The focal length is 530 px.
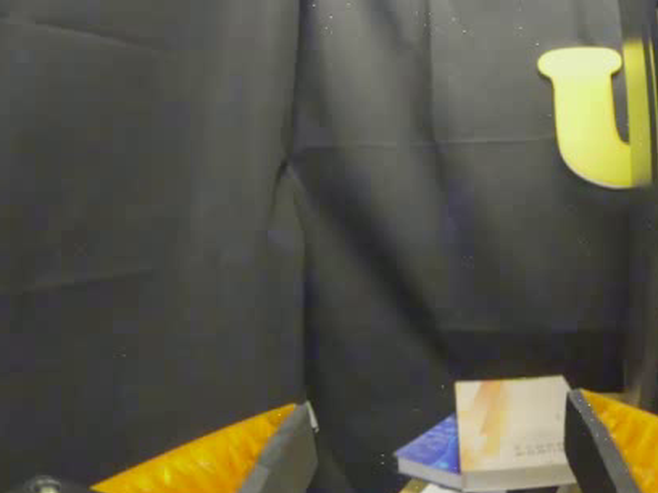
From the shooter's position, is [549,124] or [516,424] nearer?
[516,424]

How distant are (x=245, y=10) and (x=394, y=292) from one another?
0.73 meters

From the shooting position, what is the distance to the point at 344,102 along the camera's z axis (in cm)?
105.2

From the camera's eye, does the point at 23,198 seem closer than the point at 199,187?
Yes

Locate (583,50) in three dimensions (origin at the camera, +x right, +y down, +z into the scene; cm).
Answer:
(47.7, -41.1, 82.0)

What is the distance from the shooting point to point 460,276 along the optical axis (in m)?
0.99

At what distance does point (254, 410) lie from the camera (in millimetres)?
1005

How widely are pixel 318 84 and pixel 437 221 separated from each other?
0.43m

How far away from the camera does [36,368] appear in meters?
0.66

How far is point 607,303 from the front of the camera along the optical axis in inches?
34.67

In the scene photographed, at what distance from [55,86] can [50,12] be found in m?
0.13

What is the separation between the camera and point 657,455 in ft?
0.33

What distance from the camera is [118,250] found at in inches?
30.44

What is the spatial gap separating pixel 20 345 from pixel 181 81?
0.57 metres

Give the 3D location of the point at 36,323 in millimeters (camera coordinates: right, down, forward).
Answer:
(-424, 145, 658)

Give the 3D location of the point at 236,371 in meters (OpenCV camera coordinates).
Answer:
(-0.184, 0.279, 0.973)

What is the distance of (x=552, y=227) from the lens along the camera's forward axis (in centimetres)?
90.5

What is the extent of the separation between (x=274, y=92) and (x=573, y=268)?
0.74 m

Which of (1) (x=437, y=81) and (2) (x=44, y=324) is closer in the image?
(2) (x=44, y=324)

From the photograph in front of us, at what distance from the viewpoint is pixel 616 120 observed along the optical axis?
80.2 cm

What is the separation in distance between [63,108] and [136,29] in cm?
20.9
